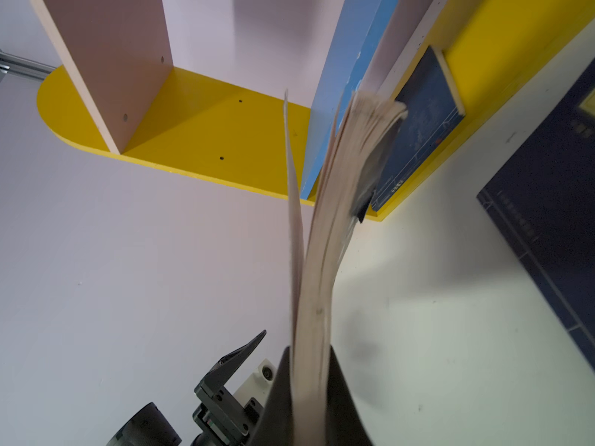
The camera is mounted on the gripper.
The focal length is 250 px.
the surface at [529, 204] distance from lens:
172 millimetres
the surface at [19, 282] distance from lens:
568 millimetres
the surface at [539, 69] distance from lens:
182 millimetres
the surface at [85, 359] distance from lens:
547 millimetres
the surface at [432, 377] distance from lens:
243 millimetres
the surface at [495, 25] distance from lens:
226 millimetres
